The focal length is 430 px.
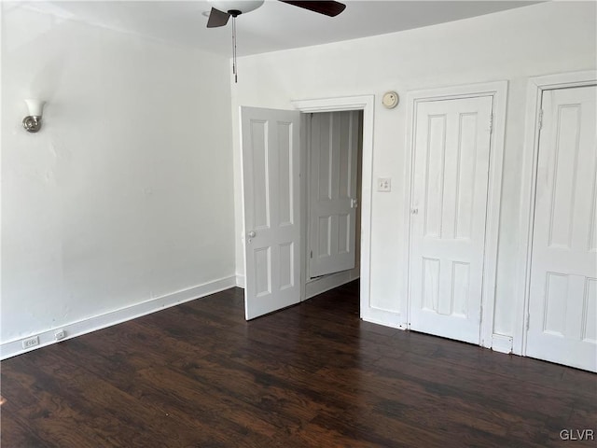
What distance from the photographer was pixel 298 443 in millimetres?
2344

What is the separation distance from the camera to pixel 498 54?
3.28 metres

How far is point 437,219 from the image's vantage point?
3676 millimetres

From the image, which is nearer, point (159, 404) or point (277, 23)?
point (159, 404)

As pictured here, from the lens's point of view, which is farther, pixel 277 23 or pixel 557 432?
pixel 277 23

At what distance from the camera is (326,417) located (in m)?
2.58

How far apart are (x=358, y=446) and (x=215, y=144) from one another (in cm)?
350

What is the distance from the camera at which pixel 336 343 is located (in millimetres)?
3631

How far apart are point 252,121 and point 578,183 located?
8.63 feet

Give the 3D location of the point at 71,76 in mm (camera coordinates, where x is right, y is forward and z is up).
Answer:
(-1859, 3549, 1210)

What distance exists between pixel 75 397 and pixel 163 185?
7.07 ft

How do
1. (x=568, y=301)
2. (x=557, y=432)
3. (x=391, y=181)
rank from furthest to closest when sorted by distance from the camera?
(x=391, y=181), (x=568, y=301), (x=557, y=432)

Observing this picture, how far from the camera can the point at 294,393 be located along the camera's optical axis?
9.32 ft

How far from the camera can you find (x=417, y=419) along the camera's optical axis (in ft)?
8.40

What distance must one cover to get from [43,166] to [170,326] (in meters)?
1.72

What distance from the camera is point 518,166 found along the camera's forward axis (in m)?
3.28

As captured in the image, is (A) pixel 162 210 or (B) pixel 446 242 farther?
(A) pixel 162 210

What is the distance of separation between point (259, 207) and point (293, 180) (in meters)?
0.52

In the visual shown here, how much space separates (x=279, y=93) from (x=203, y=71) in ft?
2.80

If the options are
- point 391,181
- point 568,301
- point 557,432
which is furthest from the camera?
point 391,181

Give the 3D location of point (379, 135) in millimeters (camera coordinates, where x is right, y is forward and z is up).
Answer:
(726, 3902, 793)

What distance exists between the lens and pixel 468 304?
142 inches

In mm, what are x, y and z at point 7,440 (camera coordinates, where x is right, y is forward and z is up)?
(-1593, 2377, -1184)
